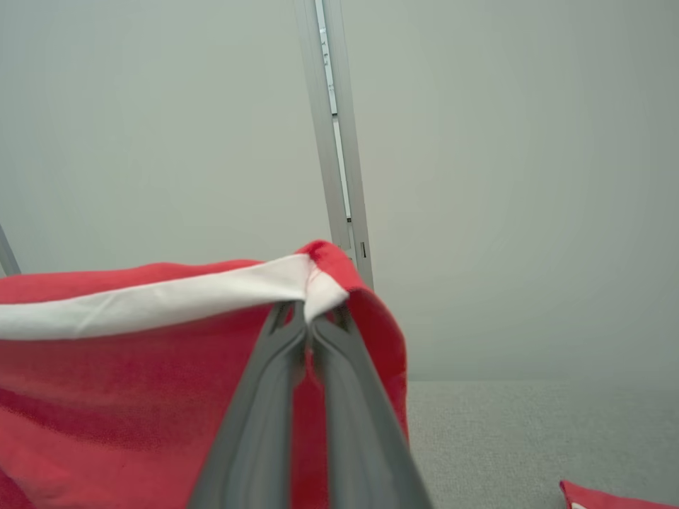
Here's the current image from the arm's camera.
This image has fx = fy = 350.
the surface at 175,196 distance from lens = 57.9 cm
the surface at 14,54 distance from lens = 50.2 cm
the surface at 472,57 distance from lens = 45.6 cm
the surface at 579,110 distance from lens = 46.6 cm
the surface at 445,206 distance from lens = 52.7 cm
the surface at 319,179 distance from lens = 54.2 cm
